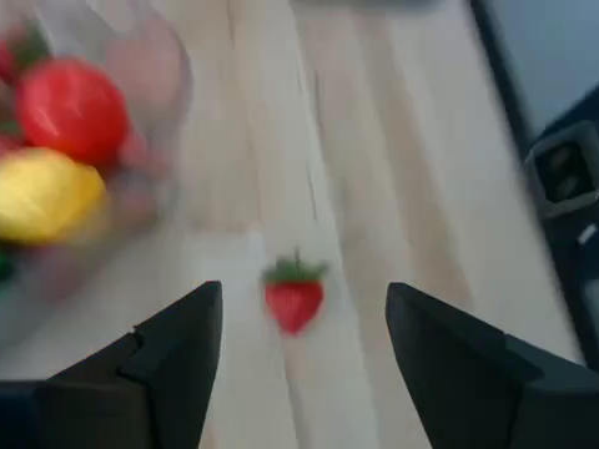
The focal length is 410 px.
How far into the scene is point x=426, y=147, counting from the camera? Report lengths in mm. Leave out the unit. 294
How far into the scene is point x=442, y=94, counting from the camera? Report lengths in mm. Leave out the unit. 310
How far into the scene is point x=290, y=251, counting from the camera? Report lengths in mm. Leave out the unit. 251
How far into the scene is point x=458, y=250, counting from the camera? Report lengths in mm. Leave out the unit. 277
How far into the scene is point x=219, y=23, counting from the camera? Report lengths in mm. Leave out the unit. 286
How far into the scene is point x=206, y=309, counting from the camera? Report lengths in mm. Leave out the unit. 84
